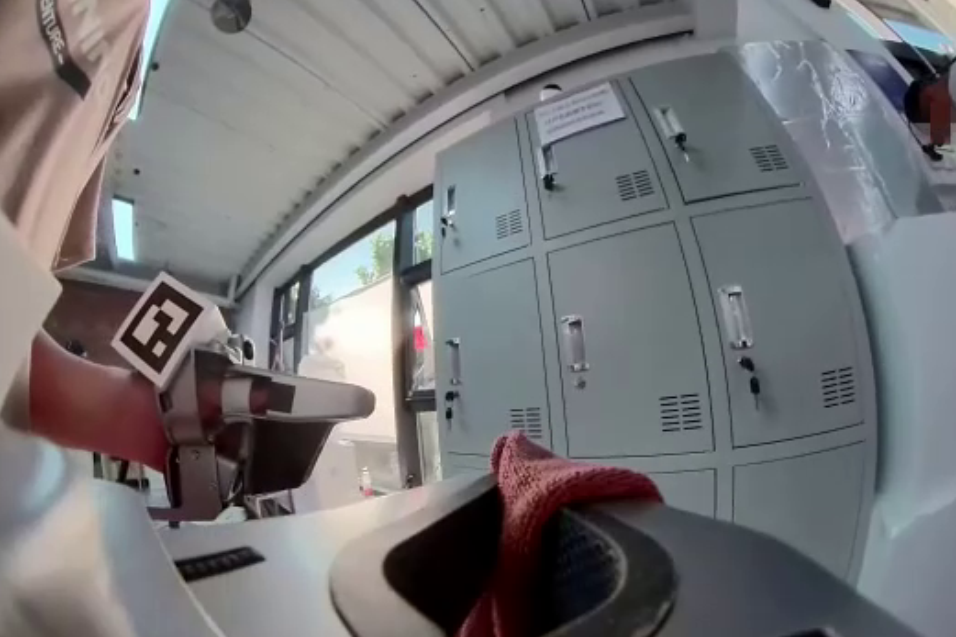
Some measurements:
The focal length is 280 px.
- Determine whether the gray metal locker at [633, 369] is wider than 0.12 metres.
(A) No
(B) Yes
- B
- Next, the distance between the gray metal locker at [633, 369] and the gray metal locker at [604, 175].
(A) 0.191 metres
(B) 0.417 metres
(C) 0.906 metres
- B
